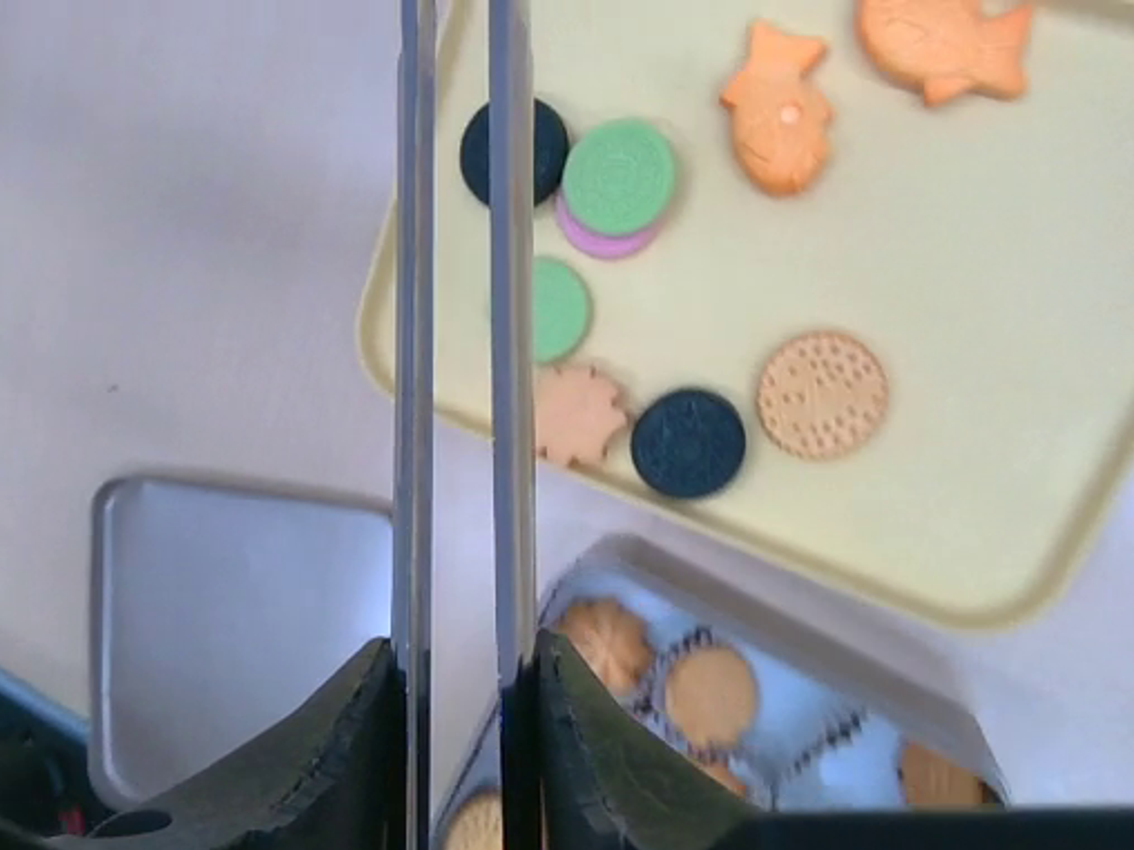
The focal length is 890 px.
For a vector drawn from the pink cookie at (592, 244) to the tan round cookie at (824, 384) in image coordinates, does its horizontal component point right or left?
Right
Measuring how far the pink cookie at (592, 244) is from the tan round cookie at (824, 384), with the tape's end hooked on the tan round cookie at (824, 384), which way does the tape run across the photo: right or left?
Left
